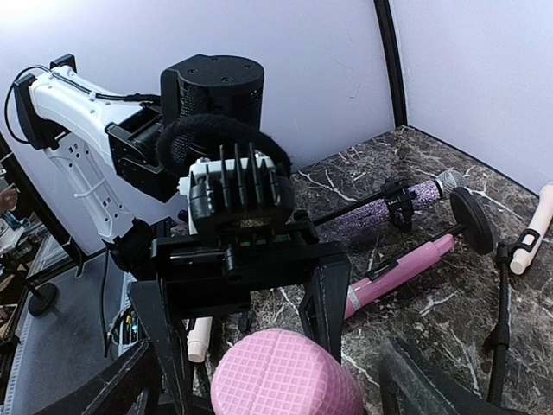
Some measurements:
(1) If the aim is to nudge the pink microphone at pixel (275, 372) so it ends up further from the pale microphone at pixel (521, 265), should the gripper contact the pink microphone at pixel (275, 372) on its left or right side from the camera's perspective?
a. left
b. right
Solution: b
(2) With pixel x increasing to the right, is the black clip at pixel (398, 198)'s x-coordinate minus the image centre's x positive or negative?
a. positive
b. negative
Solution: a
(3) To slide the black clip at pixel (398, 198) until it touches the pink microphone at pixel (275, 372), which way, right or left, must the black clip at pixel (398, 198) be pushed as seen in the image?
a. right
b. left
Solution: b
(4) Splitting the photo into two halves along a vertical line through the gripper, is the pale microphone at pixel (521, 265) missing from the right or left part?
a. left
b. right
Solution: a
